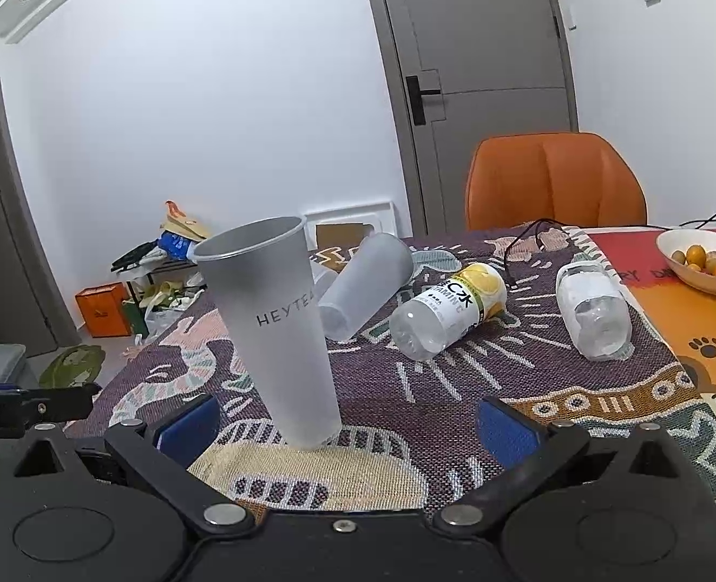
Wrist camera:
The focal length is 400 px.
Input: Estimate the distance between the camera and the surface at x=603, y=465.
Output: 7.3 centimetres
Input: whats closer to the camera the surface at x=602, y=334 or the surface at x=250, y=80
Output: The surface at x=602, y=334
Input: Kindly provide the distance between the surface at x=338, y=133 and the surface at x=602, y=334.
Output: 167.2 centimetres
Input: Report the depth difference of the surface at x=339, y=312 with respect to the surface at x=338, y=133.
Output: -133.9 centimetres
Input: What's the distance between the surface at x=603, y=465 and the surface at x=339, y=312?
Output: 37.2 centimetres
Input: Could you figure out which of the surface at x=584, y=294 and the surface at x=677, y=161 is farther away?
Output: The surface at x=677, y=161
